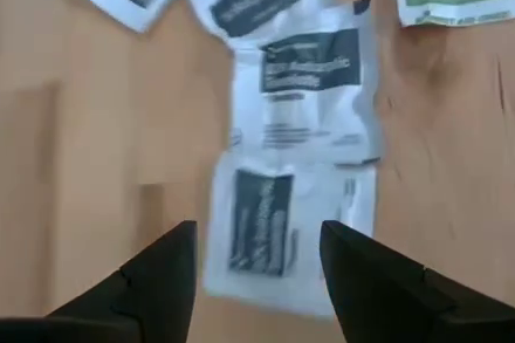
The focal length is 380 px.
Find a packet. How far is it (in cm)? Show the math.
Position in the image: (274, 198)
Opposite edges: (282, 309), (297, 163)
Span in the image = sqrt((297 - 282)**2 + (309 - 163)**2) = 147 px
Physical span ~ 5.0 cm
Distance from the camera = focal length * physical span / span in the image = 380 * 5.0 / 147 = 12.9 cm
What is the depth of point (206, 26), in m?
0.16
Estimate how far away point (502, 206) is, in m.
0.11
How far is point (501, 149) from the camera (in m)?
0.11
